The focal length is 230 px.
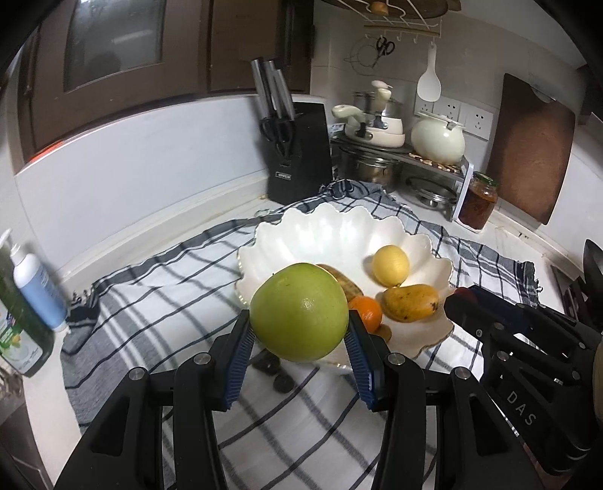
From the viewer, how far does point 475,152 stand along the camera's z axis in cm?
50.2

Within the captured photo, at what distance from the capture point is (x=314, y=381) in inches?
8.76

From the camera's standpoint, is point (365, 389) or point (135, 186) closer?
point (365, 389)

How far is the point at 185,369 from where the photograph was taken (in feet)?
0.22

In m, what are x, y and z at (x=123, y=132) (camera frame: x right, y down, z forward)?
(-0.280, -0.198, 0.250)

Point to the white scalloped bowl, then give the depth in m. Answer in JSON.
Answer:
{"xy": [339, 234], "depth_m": 0.383}

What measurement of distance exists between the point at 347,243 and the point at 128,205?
39.1cm

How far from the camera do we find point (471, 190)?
1.514 ft

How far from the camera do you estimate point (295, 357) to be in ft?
0.32

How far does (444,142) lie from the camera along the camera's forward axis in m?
0.45

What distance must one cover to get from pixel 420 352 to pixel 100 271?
483mm

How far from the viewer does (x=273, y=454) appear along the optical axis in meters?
0.16

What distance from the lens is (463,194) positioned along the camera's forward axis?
0.45 meters

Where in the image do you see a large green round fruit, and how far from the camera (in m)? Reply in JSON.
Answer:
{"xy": [300, 312], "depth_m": 0.091}

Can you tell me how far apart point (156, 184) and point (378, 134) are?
1.726 ft

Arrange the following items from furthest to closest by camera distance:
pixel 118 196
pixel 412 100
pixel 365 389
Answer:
pixel 412 100
pixel 118 196
pixel 365 389

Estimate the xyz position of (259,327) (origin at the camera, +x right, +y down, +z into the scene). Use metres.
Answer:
(-0.017, 0.031, 0.097)

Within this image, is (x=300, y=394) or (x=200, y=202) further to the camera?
(x=200, y=202)

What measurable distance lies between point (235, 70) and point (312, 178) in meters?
0.33
